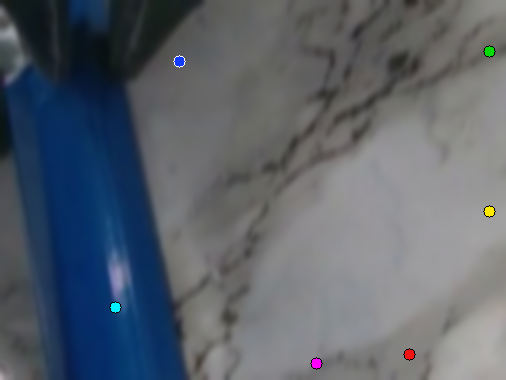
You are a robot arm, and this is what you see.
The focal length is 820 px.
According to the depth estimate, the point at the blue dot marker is 5.7 in from the camera.
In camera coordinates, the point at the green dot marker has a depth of 4.7 in.
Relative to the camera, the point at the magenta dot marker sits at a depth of 4.7 in.
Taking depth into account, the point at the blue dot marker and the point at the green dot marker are 2.0 in apart.
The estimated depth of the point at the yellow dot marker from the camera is 4.5 in.
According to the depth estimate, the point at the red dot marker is 4.5 in from the camera.
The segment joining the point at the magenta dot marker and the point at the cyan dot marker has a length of 1.2 in.
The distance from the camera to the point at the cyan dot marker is 4.9 in.
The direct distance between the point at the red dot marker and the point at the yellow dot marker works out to 0.8 in.
